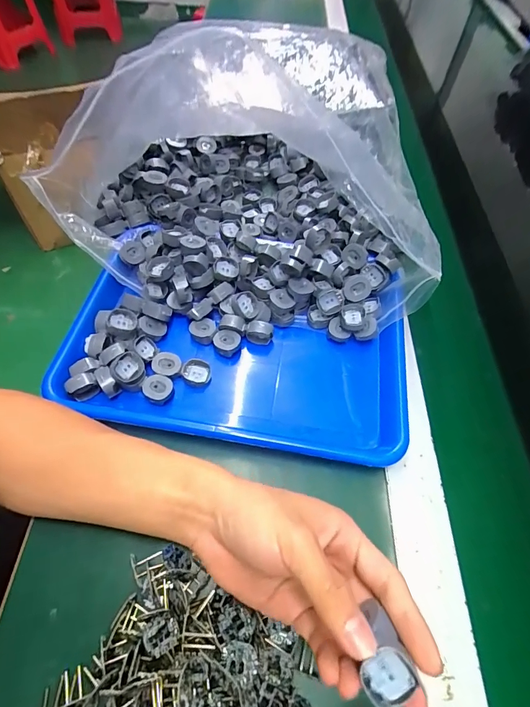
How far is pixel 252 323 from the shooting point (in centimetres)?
38.9

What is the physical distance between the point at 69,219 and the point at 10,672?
0.388 meters

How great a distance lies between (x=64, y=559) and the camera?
298 mm

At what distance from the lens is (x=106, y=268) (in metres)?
0.401

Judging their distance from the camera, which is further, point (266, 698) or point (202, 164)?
point (202, 164)

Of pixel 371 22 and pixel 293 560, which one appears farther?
pixel 371 22

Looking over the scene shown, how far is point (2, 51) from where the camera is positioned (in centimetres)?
186.5

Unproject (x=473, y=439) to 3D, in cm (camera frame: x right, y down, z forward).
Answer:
(21.6, 8.9, 38.4)

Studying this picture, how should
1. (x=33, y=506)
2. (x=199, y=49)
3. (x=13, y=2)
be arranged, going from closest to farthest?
(x=33, y=506), (x=199, y=49), (x=13, y=2)

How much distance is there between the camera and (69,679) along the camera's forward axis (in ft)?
0.824

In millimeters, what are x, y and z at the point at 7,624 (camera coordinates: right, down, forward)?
(-189, 199, 273)

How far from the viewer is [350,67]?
0.537 m

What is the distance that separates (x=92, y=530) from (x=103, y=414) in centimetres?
9.5

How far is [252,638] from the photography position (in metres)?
0.253

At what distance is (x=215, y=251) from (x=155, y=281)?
7.6 centimetres

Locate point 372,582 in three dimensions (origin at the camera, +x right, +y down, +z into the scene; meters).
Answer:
(0.061, 0.131, 0.213)

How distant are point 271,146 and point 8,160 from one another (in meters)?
0.962

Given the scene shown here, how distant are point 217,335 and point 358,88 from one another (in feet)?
1.332

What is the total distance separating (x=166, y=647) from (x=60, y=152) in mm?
411

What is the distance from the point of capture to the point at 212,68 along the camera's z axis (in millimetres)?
517

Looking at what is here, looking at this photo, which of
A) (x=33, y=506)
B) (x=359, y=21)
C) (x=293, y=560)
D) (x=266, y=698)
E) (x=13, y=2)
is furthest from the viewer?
(x=13, y=2)

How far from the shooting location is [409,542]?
30.7 centimetres

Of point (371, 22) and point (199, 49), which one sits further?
point (371, 22)
